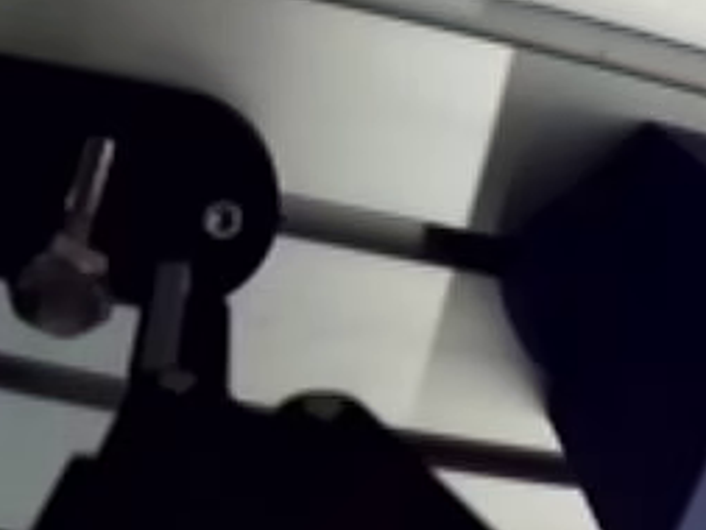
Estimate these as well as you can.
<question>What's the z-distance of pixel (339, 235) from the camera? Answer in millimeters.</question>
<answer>232</answer>
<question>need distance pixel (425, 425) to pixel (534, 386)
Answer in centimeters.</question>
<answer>2.7</answer>
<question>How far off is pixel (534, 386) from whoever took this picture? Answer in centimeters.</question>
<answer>24.5</answer>
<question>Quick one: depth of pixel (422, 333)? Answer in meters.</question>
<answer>0.238</answer>
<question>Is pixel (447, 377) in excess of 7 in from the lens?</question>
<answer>Yep.</answer>
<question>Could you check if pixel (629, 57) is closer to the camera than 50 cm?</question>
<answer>Yep.</answer>
